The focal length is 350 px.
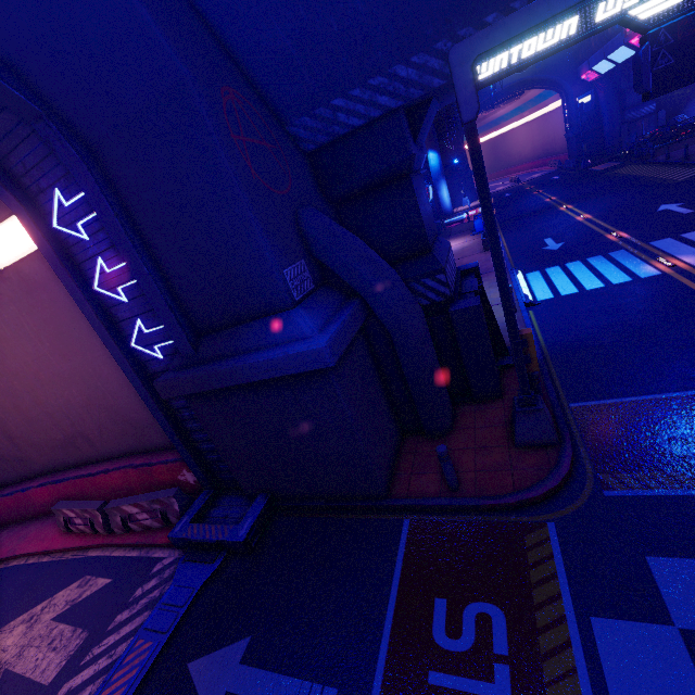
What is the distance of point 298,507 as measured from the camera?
8.40 meters

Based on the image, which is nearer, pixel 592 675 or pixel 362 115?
pixel 592 675

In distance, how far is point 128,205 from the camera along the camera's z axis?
654 centimetres

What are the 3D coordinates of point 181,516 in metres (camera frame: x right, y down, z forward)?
(-4.40, 4.48, 9.23)

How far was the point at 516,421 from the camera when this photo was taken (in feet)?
24.1

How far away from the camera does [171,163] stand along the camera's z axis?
5891 mm

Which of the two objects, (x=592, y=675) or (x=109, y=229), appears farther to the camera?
(x=109, y=229)

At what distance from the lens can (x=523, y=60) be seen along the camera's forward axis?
4.90 meters

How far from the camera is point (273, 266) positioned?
20.4 ft

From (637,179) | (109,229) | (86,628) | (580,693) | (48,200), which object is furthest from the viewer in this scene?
(637,179)

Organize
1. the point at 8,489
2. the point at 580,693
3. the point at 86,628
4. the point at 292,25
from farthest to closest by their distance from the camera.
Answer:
the point at 8,489 > the point at 86,628 > the point at 292,25 > the point at 580,693

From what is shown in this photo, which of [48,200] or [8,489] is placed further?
[8,489]

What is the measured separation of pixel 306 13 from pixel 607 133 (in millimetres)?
50661

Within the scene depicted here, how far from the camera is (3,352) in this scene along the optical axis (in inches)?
408

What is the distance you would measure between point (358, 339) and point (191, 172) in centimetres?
445

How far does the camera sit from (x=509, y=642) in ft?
15.7

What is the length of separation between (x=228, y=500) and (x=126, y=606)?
114 inches

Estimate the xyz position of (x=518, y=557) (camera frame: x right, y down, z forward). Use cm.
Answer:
(280, 344, 570)

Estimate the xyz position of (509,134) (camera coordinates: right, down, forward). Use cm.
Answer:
(3037, -3991, 6500)

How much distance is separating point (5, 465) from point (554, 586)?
17.1 metres

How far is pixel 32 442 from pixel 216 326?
33.2 feet

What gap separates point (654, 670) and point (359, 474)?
4.83 metres

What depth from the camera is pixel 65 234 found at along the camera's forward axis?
7285 mm
